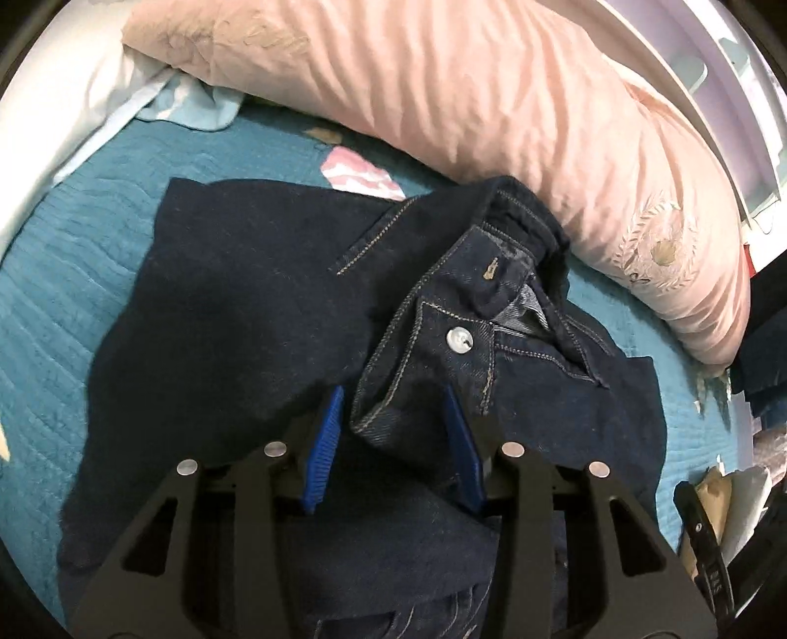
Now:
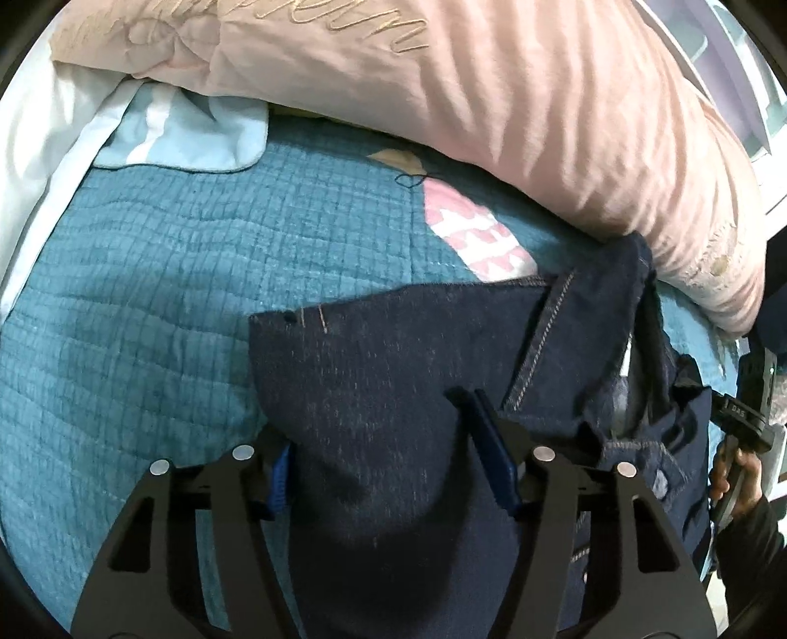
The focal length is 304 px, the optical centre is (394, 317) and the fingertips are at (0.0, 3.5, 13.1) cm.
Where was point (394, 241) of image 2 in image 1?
[292, 176]
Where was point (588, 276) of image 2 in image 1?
[435, 198]
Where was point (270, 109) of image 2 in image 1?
[249, 99]
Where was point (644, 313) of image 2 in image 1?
[549, 276]
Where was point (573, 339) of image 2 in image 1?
[411, 245]
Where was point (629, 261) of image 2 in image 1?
[481, 188]
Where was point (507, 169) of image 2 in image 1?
[384, 132]
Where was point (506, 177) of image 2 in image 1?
[388, 141]
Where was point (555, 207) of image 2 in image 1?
[441, 168]
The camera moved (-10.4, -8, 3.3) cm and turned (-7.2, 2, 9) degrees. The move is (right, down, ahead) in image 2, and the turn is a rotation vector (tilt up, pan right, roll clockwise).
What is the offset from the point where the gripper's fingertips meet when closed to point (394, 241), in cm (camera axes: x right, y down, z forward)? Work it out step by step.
Same point in image 1: (292, 176)
Lens distortion: too large to triangulate
Depth by eye ≈ 15.4 cm
Right of the camera = (x − centre x) × depth / focal length = (394 − 394) × 15.4 / 304 = 0.0 cm
Down from the camera = (y − centre y) × depth / focal length = (241 − 317) × 15.4 / 304 = -3.9 cm
Offset = (right, down, depth) − fingertips = (0.0, -3.9, 15.4) − (0.0, 3.5, 13.1) = (0.0, -7.4, 2.3) cm
Between the fingers? no
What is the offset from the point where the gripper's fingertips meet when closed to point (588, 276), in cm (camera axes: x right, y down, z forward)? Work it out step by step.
Same point in image 1: (435, 198)
Lens distortion: too large to triangulate
Depth by eye ≈ 14.3 cm
Right of the camera ≈ 10.8 cm
Down from the camera ≈ -2.3 cm
Offset = (right, down, depth) − fingertips = (10.8, -2.3, 14.3) − (0.0, 3.5, 13.1) = (10.8, -5.8, 1.2) cm
Between the fingers? no
